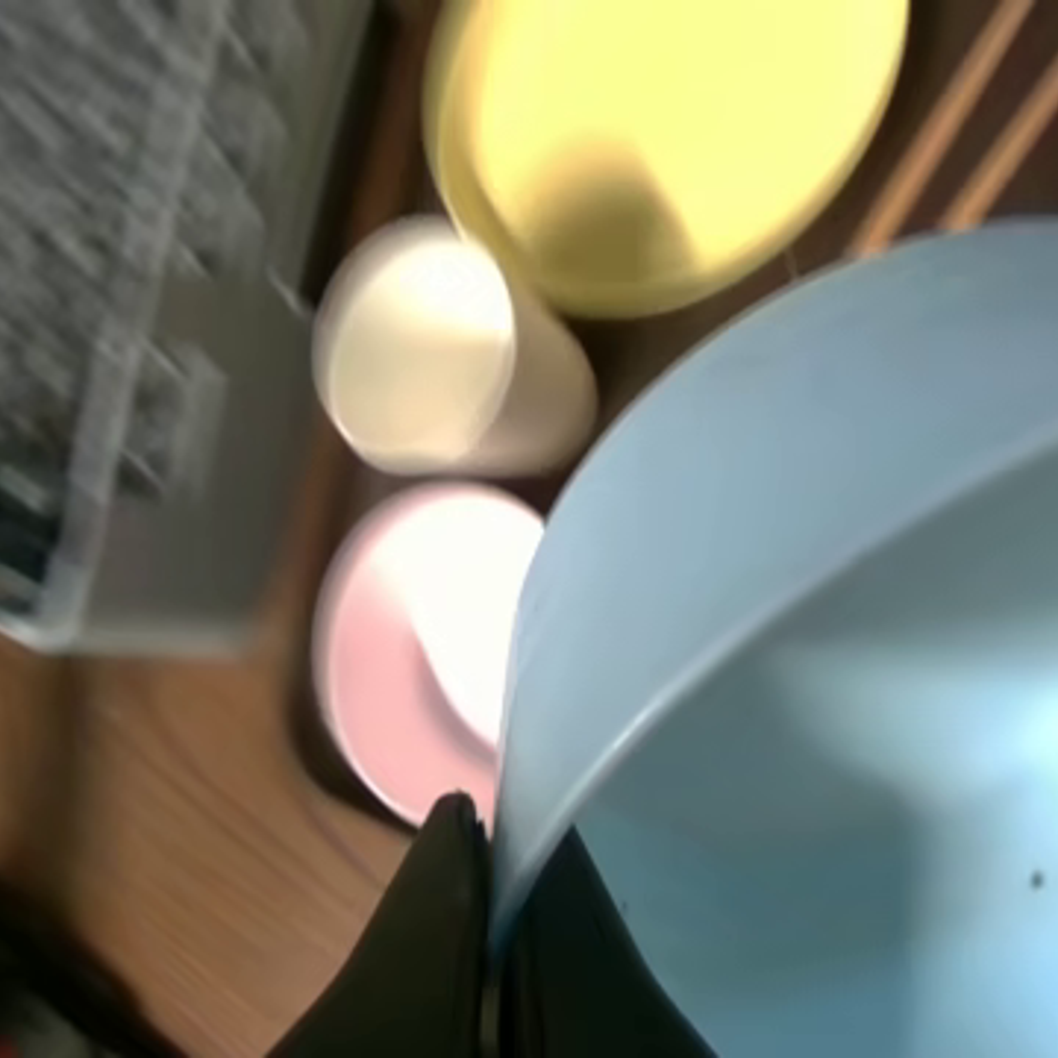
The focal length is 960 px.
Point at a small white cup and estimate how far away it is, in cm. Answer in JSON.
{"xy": [456, 395], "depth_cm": 35.2}
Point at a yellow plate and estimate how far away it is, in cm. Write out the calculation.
Pixel: (648, 121)
Opposite edges: (430, 158), (856, 158)
Size in pixels = 856 − 430 = 426 px
Physical size ≈ 16.7 cm
Distance = focal length × physical size ÷ size in pixels = 960 × 16.7 ÷ 426 = 37.6 cm
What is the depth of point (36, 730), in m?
0.539
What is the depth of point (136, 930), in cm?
48.2
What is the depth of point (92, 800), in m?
0.508
